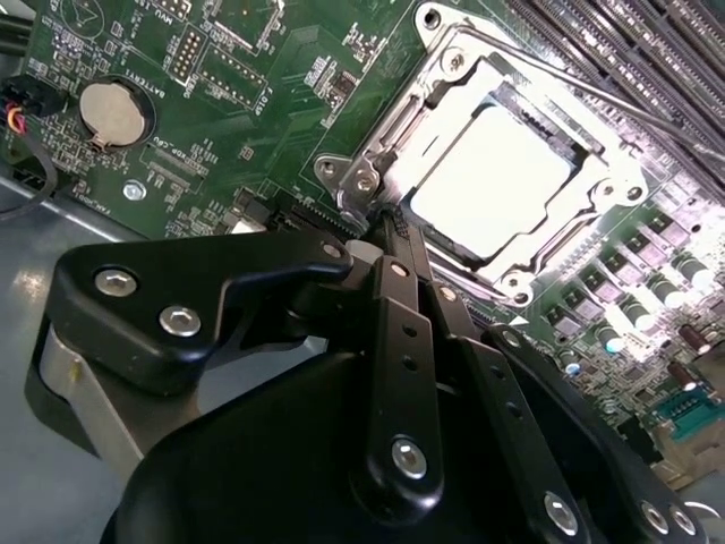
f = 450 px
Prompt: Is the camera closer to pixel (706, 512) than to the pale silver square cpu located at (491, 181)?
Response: Nope

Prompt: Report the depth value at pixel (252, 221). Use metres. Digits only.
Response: 0.149

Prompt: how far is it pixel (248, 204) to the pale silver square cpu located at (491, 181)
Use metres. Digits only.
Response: 0.081

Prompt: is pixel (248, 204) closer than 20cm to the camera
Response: Yep

